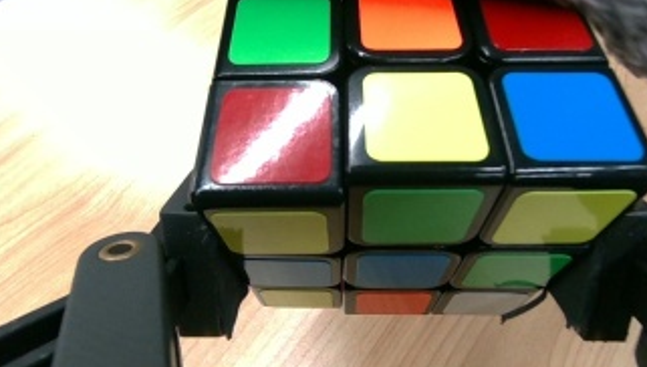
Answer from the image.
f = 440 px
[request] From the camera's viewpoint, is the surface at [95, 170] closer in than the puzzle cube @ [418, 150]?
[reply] No.
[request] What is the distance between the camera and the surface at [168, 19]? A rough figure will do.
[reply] 12 in.
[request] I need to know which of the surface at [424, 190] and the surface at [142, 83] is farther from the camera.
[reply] The surface at [142, 83].
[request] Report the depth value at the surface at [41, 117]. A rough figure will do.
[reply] 11 in.
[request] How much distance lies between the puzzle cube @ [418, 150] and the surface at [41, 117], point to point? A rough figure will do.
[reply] 11 in.
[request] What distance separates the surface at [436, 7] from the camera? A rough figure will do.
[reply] 3 in.
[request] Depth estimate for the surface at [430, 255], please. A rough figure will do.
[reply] 3 in.
